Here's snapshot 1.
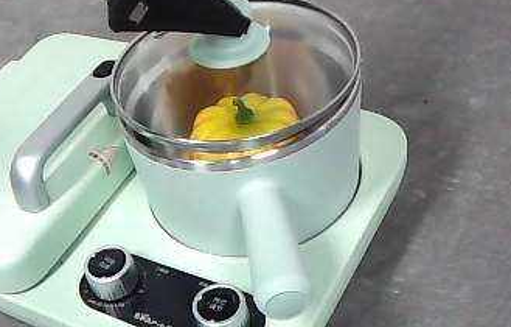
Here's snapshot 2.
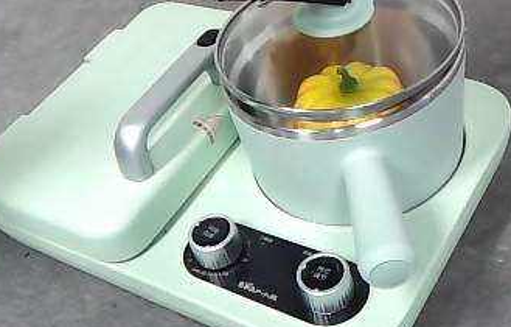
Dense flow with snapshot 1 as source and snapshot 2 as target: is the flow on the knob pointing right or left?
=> right
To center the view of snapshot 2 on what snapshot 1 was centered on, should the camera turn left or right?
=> right
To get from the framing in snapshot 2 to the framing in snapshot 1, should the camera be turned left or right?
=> right
